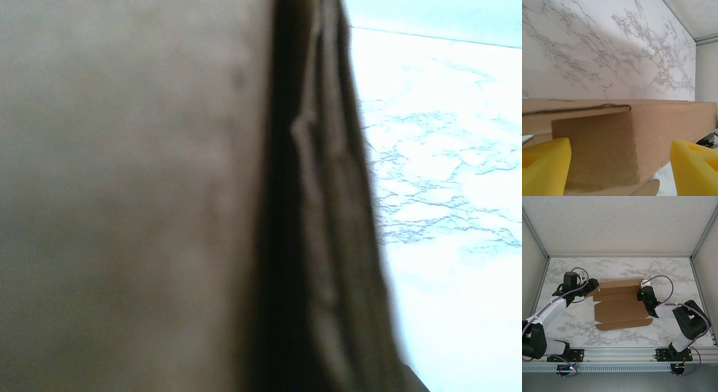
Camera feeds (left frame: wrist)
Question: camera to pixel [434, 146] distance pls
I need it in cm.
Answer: Estimated at 24.7 centimeters.

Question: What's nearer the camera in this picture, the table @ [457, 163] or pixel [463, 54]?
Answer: I'd say the table @ [457, 163].

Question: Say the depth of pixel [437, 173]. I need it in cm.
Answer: Depth: 23.0 centimeters.

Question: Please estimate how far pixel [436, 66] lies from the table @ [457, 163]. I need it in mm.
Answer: Just about 132 millimeters.

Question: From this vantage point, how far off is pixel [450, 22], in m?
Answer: Somewhere near 0.369 meters.

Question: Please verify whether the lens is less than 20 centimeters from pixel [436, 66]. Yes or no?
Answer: No

